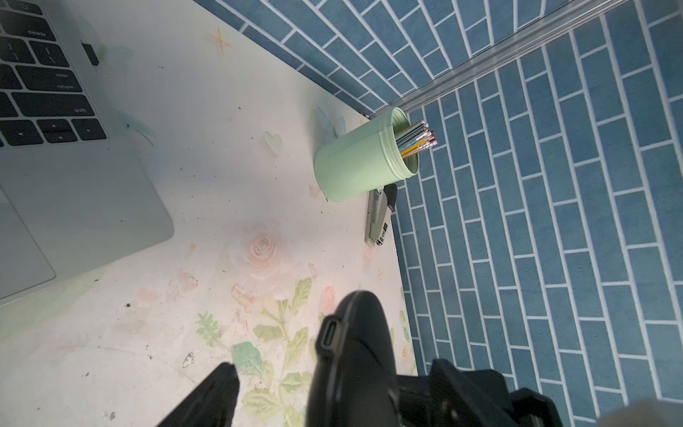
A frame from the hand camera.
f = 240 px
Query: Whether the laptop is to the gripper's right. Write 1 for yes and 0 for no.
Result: 0
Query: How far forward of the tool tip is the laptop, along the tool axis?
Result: 11 cm
